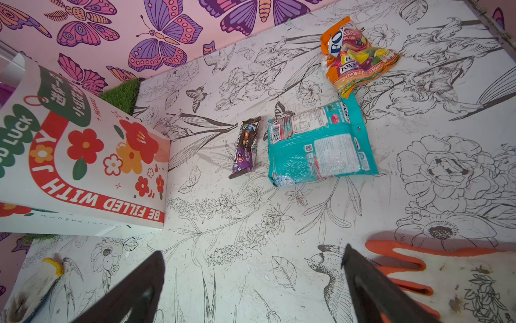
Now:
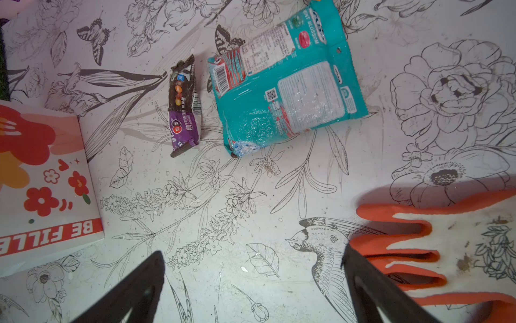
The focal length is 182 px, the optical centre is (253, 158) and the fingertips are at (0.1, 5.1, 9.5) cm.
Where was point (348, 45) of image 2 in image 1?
[365, 126]
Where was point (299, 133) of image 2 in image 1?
[325, 177]
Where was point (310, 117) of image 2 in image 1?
[334, 167]
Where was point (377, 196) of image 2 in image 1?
[383, 237]
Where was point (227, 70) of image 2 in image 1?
[280, 128]
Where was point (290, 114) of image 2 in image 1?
[320, 162]
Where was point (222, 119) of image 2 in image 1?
[271, 159]
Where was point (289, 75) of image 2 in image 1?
[322, 138]
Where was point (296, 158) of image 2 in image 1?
[320, 196]
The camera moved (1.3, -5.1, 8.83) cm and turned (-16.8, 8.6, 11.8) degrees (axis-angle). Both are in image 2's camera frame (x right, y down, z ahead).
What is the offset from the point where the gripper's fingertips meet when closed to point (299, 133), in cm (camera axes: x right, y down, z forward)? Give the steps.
Same point in image 1: (325, 177)
Lens distortion: small, but non-square pixels can throw off triangulation
Estimated depth ≈ 21.1 cm
Right of the camera ≈ 5.3 cm
Down from the camera ≈ -2.7 cm
From the fingertips = (right, down, depth) - fingertips = (5.3, -2.7, 21.1) - (0.1, 5.1, 9.5) = (5.2, -7.8, 11.6) cm
Would the fingertips close on that exact spot? no
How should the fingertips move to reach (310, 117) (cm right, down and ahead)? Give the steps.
Same point in image 1: (334, 167)
Lens distortion: small, but non-square pixels can throw off triangulation
Estimated depth ≈ 20.1 cm
Right of the camera ≈ 6.3 cm
Down from the camera ≈ -4.2 cm
From the fingertips = (right, down, depth) - fingertips = (6.3, -4.2, 20.1) - (0.1, 5.1, 9.5) = (6.2, -9.3, 10.6) cm
Would the fingertips close on that exact spot? no
